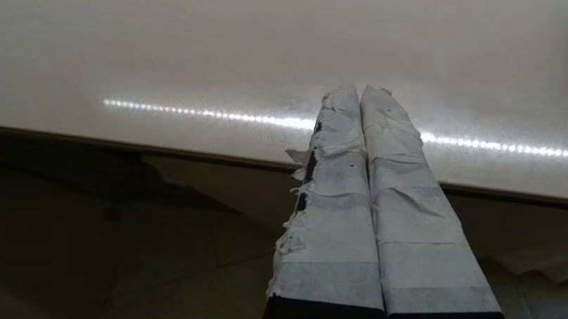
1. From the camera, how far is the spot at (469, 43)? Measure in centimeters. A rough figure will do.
30 cm
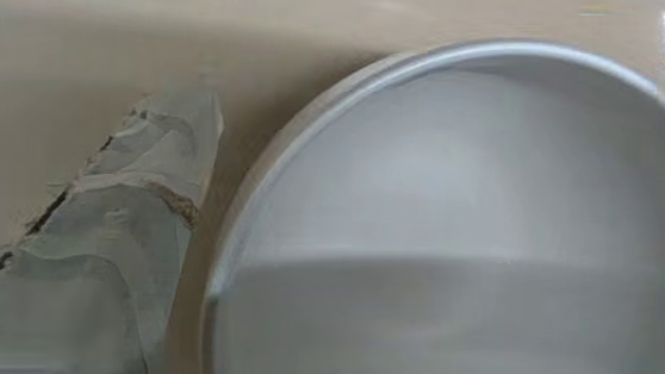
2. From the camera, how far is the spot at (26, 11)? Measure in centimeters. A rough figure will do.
18 cm
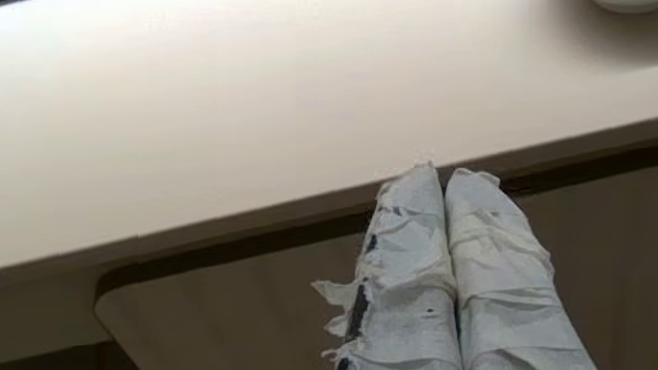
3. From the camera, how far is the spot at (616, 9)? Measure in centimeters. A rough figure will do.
49 cm
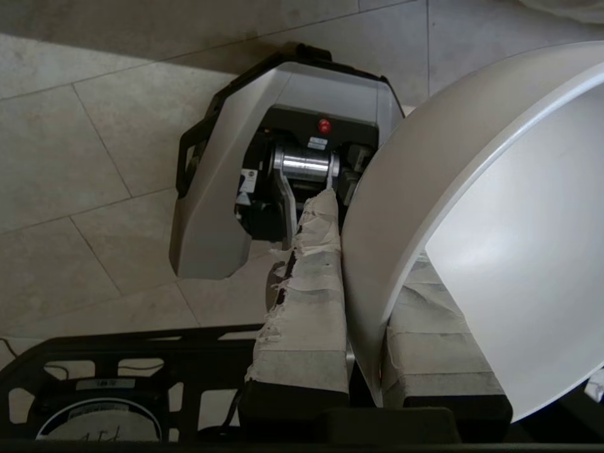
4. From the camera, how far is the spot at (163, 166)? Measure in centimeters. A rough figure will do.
116 cm
